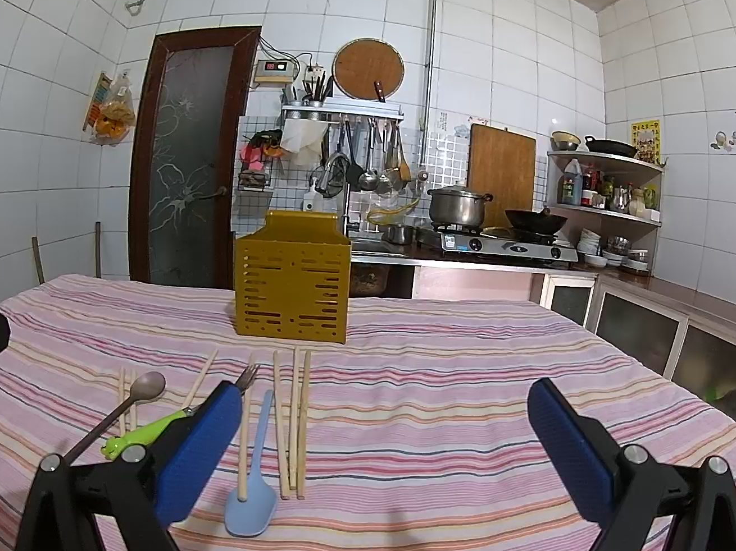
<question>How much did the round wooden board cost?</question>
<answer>Can't tell from the photo</answer>
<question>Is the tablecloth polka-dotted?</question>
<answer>No, it's striped</answer>
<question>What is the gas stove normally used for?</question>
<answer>Cooking food</answer>
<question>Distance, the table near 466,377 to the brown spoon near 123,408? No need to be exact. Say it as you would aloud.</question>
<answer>Thirty-five centimetres</answer>
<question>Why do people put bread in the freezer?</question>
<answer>Freezing bread keeps it from going stale or moldy for longer.</answer>
